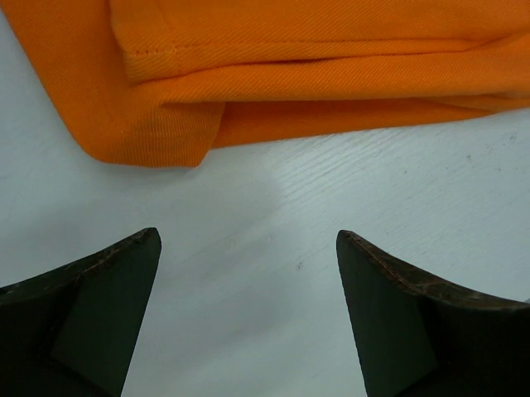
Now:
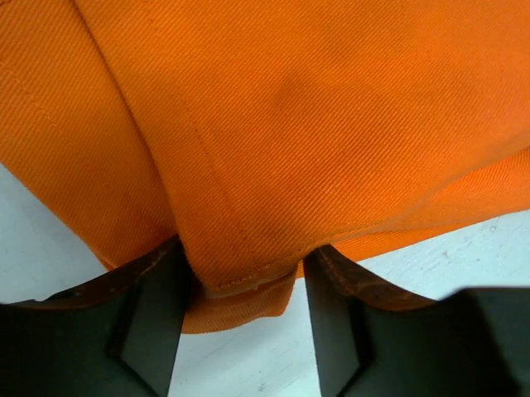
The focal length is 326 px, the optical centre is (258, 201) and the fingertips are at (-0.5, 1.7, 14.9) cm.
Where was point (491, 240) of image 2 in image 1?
[511, 151]
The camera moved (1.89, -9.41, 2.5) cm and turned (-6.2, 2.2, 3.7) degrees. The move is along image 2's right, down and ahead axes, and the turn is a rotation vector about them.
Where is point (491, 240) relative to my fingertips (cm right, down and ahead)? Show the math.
In image 1: (511, 151)
Lens distortion: small
Without the rotation = (511, 151) rotated by (6.2, -2.2, -3.7) degrees = (493, 100)
Shift in y = 100 - 240 = -140 px
Pixels from centre = 100 - 201 = -101 px
Depth = (focal length × move down - pixels from centre × move ahead) / shift = (326 × (-9.41) - (-101) × 2.5) / (-140) = (-3067.66 - (-252.5)) / (-140) = -2815.16 / (-140) = 20.1 cm
Right of the camera ≈ 14.6 cm
Down from the camera ≈ 2.4 cm
Offset = (right, down, depth) - fingertips = (14.6, 2.4, 20.1) - (-0.5, 1.7, 14.9) = (15.1, 0.7, 5.2) cm
Between the fingers? no
